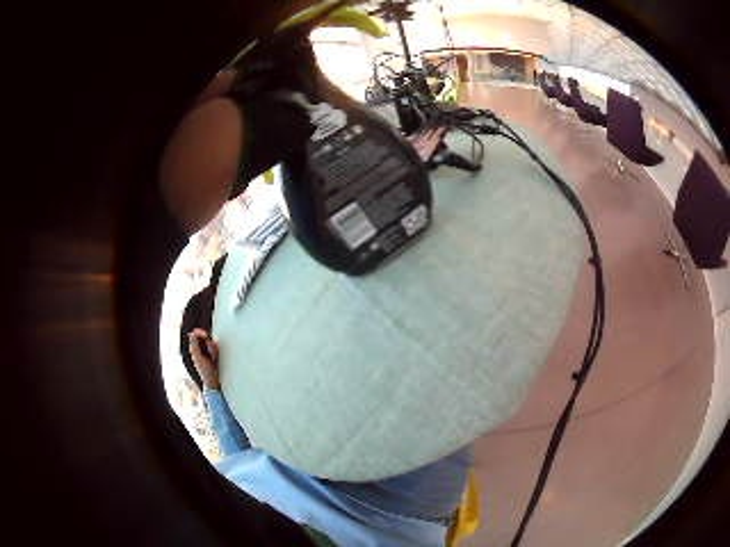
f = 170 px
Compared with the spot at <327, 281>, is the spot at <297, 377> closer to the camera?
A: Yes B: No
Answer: A
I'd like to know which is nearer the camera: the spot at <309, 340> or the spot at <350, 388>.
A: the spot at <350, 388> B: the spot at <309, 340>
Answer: A
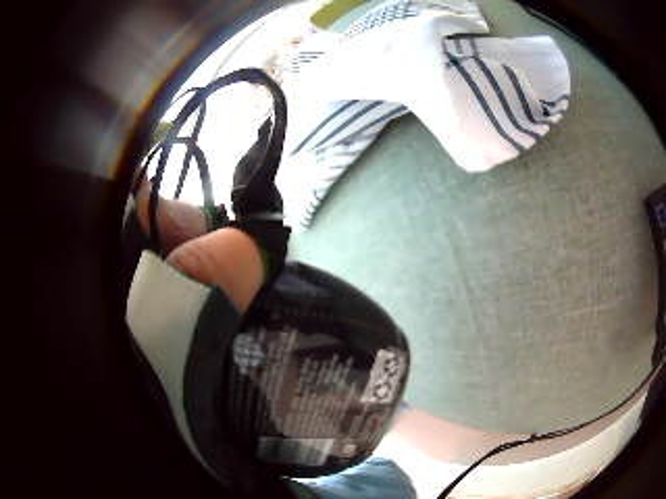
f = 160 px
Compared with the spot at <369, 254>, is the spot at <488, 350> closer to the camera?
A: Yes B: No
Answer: A
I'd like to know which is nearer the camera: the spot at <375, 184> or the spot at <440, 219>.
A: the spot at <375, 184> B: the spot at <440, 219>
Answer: B
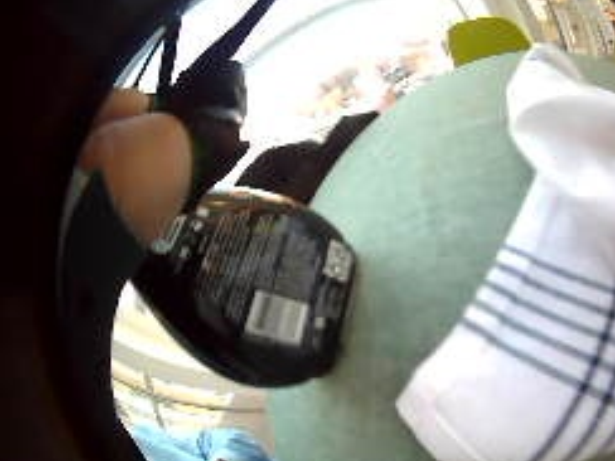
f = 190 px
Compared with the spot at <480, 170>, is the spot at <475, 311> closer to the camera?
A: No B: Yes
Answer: B
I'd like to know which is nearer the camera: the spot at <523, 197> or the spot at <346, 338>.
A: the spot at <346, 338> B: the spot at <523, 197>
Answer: B
